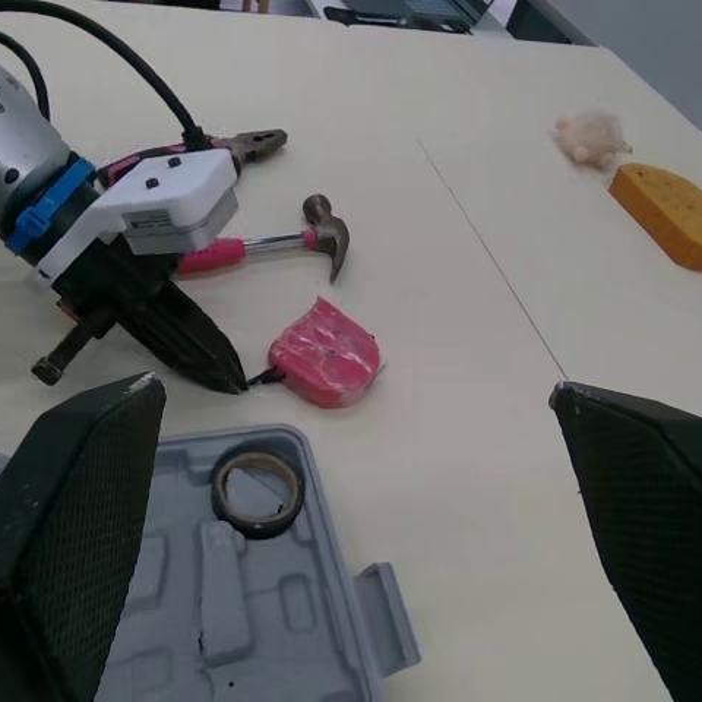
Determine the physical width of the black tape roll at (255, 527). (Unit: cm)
4 centimeters

